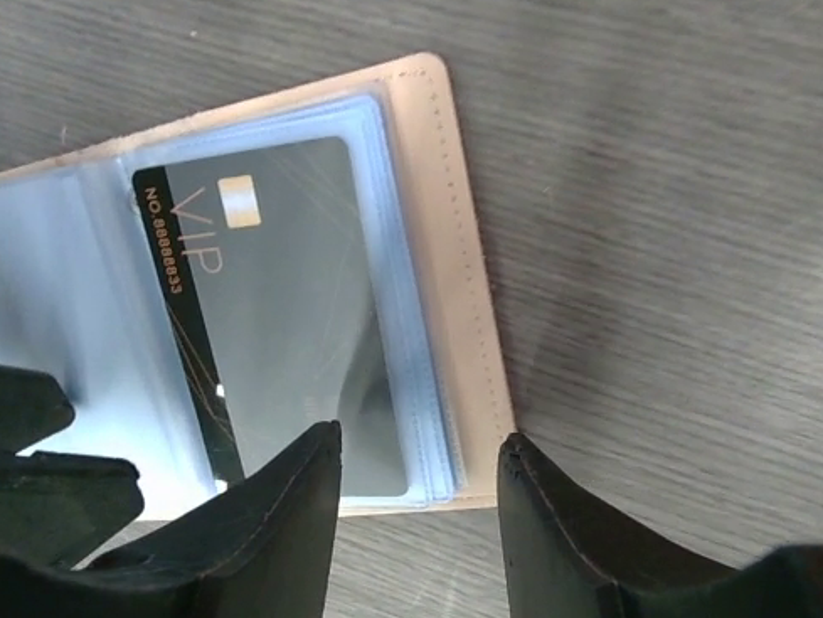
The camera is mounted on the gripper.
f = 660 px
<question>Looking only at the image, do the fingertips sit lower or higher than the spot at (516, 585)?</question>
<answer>higher</answer>
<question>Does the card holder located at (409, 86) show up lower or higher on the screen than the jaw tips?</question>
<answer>higher</answer>
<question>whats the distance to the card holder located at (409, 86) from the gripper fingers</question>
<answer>roughly 7.7 centimeters</answer>
